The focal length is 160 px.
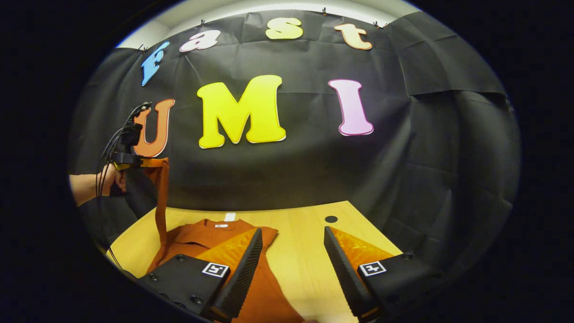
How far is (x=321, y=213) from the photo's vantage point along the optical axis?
0.63 m

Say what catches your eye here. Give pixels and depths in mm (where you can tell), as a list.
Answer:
- garment (203, 235): 467 mm
- sleeve (161, 196)
- table (302, 254): 387 mm

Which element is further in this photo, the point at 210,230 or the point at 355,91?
the point at 355,91

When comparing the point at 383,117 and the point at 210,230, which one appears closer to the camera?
the point at 210,230

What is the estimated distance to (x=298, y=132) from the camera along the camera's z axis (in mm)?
596

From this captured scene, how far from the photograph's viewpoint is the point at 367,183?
0.70 metres

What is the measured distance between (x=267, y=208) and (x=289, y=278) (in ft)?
1.42

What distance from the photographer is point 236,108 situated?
0.56 metres

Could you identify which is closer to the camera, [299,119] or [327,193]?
[299,119]

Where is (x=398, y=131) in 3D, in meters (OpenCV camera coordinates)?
(0.572, -0.177, 0.622)

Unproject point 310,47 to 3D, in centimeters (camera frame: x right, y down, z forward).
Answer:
(10.8, -65.7, 56.0)

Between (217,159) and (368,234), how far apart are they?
26.55 inches

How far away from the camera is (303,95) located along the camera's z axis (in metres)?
0.58

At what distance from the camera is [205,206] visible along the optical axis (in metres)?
0.68

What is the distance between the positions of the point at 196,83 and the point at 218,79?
11.1 centimetres

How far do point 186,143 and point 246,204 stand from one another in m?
0.42

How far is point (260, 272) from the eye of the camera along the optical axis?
0.995ft

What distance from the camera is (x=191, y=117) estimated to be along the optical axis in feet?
1.79
